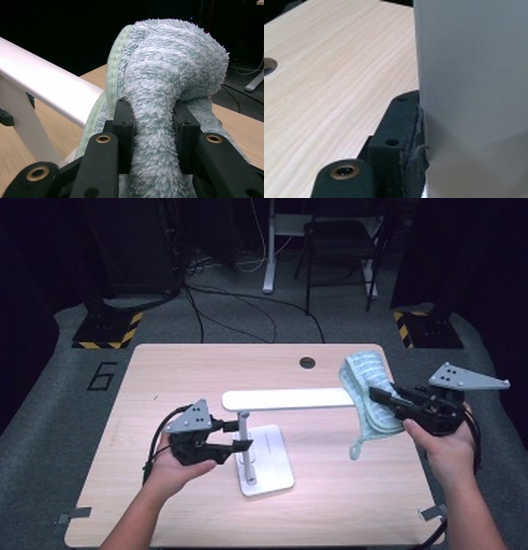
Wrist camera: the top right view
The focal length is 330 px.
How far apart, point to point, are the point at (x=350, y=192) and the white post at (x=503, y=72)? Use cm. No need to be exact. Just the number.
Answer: 4
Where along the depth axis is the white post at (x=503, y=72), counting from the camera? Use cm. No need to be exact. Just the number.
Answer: 8
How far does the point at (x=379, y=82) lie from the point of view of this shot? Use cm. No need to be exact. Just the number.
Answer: 45
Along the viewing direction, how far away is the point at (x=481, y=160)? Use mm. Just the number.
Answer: 96
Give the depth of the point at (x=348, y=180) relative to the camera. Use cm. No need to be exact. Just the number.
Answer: 7
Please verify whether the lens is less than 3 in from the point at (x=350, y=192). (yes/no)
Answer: Yes
